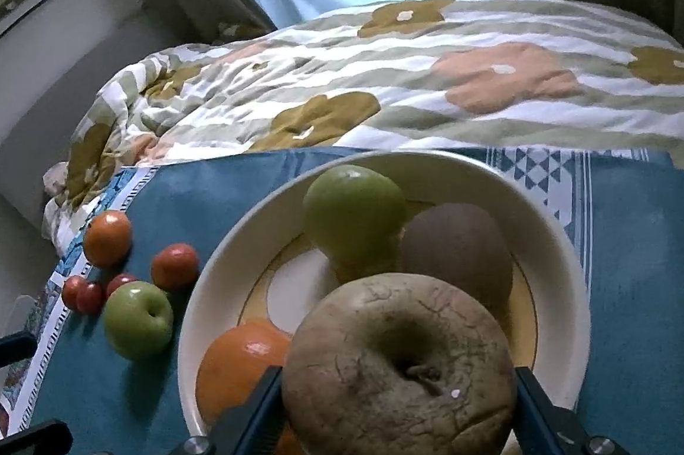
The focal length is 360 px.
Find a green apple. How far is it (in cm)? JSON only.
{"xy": [354, 213], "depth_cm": 16.6}
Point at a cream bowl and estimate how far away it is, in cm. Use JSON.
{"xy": [566, 266], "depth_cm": 13.9}
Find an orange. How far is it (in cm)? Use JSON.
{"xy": [242, 366], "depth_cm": 13.1}
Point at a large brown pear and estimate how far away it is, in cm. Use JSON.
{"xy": [398, 389], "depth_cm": 8.5}
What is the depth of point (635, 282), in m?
0.153
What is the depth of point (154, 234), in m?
0.291
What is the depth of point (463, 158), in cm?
18.6
